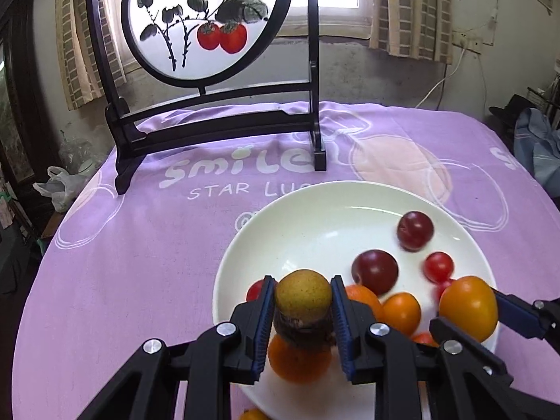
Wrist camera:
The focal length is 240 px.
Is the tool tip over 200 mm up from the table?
No
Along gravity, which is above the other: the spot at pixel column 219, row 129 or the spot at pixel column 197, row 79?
The spot at pixel column 197, row 79
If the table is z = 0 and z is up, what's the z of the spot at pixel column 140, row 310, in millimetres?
0 mm
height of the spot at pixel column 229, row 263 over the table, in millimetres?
28 mm
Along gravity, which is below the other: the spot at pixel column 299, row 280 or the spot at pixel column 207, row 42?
The spot at pixel column 299, row 280
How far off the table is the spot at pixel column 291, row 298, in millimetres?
104 mm
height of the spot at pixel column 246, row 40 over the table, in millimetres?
173 mm
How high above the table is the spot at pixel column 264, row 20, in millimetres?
198 mm
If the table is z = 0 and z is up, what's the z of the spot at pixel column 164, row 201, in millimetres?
0 mm
